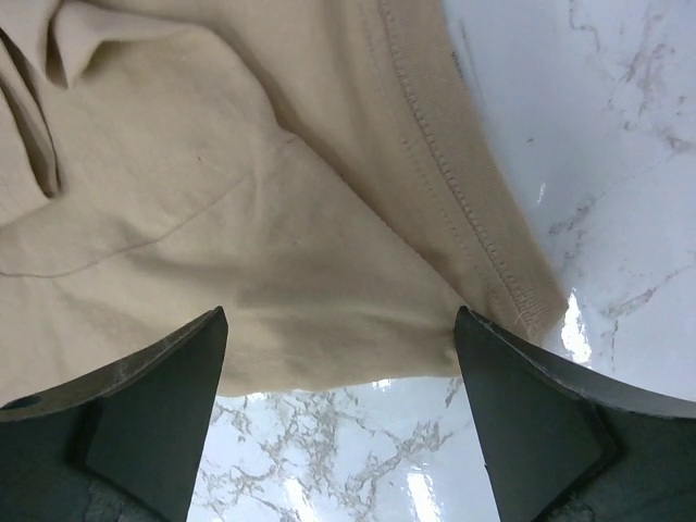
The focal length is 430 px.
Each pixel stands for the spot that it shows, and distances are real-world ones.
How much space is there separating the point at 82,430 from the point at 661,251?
0.512ft

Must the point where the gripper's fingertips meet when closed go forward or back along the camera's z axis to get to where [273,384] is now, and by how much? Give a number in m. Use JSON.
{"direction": "forward", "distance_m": 0.029}

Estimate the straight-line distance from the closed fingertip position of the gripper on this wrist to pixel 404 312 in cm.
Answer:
2.3

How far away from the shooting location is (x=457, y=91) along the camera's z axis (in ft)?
0.442

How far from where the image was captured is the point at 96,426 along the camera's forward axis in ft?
0.237

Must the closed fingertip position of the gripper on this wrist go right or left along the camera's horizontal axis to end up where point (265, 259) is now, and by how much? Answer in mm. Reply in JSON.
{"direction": "left", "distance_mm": 29}

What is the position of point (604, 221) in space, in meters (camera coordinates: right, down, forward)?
(0.081, -0.013, 0.132)

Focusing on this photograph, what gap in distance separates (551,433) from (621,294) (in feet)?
0.251

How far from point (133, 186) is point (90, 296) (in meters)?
0.062

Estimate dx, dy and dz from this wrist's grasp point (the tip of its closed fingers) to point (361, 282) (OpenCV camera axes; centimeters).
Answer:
(0.7, -1.3, 0.5)

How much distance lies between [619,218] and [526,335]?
0.047 meters

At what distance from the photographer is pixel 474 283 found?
14.6 centimetres

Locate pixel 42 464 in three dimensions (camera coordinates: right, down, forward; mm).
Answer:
(-43, 29, 60)

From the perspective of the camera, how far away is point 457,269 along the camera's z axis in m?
0.147

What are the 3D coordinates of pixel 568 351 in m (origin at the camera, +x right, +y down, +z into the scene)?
(0.077, 0.031, 0.146)

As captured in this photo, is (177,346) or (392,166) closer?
(177,346)

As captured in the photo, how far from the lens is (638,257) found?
0.433 ft

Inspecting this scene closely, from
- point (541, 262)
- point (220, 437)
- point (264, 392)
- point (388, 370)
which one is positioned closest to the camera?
point (541, 262)

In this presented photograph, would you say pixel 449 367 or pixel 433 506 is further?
pixel 433 506

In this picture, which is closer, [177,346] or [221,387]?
[177,346]

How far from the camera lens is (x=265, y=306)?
0.543 ft

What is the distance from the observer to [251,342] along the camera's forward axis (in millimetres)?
173

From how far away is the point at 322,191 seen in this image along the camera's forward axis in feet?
0.499

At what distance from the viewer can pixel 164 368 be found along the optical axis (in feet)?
0.324

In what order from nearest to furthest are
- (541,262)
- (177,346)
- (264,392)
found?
(177,346), (541,262), (264,392)

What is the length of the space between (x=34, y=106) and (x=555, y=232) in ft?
0.715

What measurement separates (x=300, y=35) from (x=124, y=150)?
8.9 centimetres
